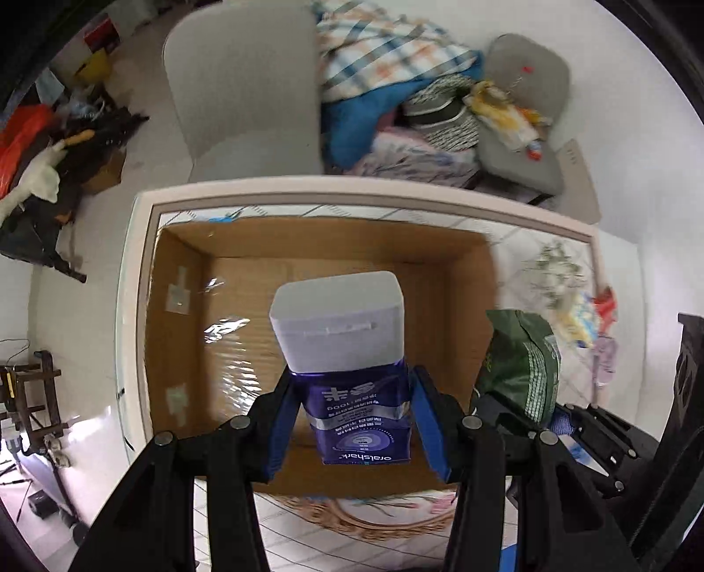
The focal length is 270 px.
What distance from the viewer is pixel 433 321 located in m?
0.311

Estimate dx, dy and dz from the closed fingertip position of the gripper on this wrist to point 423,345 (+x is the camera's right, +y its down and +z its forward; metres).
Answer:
(0.082, 0.020, 0.176)

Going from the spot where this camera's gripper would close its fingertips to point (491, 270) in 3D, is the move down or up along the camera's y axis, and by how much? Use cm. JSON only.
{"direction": "up", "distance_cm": 6.1}

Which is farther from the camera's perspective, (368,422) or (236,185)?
(236,185)

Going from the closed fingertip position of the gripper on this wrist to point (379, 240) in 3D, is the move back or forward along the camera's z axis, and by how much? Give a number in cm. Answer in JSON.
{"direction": "forward", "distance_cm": 13.0}

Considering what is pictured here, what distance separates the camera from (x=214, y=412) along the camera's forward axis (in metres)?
0.274

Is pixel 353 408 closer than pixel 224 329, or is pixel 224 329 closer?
pixel 353 408

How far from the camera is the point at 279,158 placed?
61.9cm

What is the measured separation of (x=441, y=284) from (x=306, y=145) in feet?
1.813

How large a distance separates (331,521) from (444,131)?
98.3cm

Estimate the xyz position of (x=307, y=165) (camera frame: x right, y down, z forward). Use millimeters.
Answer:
(-118, -343, 625)

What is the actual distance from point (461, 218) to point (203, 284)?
348mm

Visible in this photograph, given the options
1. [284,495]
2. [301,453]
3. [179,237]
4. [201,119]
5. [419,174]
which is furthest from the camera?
[419,174]

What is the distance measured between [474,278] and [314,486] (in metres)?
0.251

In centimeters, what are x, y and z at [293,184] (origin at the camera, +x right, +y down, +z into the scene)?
(-7.9, -14.8, 32.2)

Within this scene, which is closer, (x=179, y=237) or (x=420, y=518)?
(x=179, y=237)

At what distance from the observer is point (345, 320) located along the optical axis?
0.081m

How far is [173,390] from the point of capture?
0.759ft

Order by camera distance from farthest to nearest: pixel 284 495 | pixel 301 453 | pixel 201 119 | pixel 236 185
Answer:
pixel 201 119, pixel 236 185, pixel 301 453, pixel 284 495

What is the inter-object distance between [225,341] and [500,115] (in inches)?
38.02

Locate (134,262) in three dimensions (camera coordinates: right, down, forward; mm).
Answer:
(-319, -53, 294)

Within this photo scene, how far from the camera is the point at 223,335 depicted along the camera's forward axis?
28.8cm

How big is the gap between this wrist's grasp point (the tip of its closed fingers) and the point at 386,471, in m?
0.169

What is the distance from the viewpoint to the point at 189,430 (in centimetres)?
25.1

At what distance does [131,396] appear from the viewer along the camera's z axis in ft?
0.888

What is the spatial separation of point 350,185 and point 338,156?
0.531 m

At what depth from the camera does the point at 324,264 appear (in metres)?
0.307
